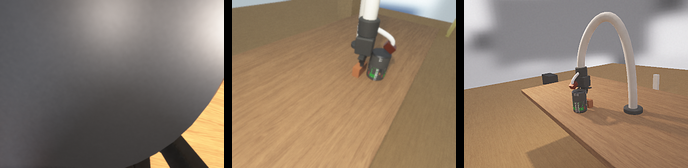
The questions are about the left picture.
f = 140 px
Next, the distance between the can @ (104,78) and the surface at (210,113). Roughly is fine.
20 cm
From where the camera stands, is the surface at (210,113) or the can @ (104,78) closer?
the can @ (104,78)
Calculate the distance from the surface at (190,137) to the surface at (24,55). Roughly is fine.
23 cm
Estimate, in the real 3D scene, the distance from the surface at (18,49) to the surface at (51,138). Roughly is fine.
2 cm
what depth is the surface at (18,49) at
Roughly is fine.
2 cm
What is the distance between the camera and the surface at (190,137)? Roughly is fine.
20 cm
